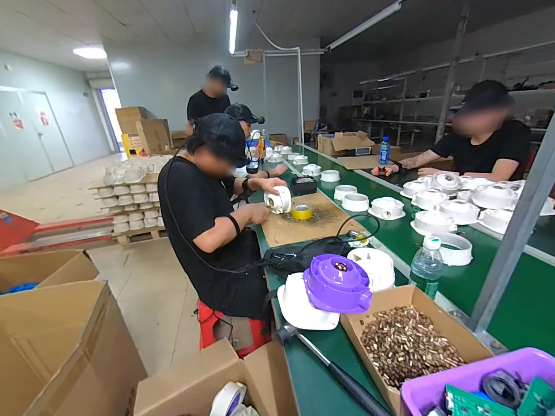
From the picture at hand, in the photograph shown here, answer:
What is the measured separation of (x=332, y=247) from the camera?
0.658m

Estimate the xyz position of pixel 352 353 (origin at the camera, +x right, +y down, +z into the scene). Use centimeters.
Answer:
(15.5, 30.2, 48.4)

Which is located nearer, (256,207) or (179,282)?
(256,207)

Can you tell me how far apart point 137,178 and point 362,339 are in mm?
2125

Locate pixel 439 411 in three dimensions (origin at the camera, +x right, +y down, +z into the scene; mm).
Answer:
(237, 299, 342)

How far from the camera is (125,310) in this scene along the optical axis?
1.568 m

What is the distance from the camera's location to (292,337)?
1.639 feet

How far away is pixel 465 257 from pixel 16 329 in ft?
4.983

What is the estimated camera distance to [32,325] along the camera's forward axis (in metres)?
0.863

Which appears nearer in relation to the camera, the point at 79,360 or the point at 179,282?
the point at 79,360

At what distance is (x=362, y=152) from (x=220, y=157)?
5.435 feet

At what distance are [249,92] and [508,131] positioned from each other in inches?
87.93

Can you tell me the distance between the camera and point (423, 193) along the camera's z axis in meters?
1.130

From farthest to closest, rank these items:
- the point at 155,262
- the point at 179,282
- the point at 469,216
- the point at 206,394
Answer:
the point at 155,262
the point at 179,282
the point at 469,216
the point at 206,394

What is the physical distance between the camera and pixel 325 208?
114.3cm

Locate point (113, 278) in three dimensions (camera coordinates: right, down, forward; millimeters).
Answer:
(-1249, 538, 1779)

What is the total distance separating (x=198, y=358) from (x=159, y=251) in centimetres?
140.9

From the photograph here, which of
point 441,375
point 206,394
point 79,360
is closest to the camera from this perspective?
point 441,375

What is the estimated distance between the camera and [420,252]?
550mm

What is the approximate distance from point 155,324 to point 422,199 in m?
1.668

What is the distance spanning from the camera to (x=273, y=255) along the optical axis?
74.2 cm

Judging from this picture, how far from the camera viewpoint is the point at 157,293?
1678 millimetres

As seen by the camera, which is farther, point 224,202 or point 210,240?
point 224,202
